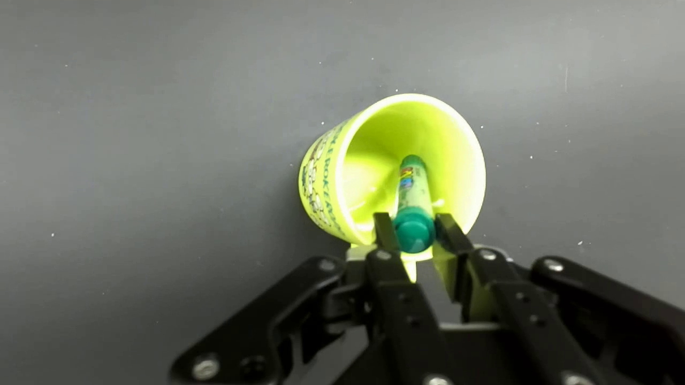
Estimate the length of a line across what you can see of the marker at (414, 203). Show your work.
Actual span ≈ 1.6 cm
Opposite edges: (397, 206), (431, 202)
Apparent span = sqrt((431 - 397)^2 + (206 - 202)^2) = 34 px
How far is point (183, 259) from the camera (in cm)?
25.6
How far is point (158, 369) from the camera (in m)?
0.251
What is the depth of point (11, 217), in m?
0.227
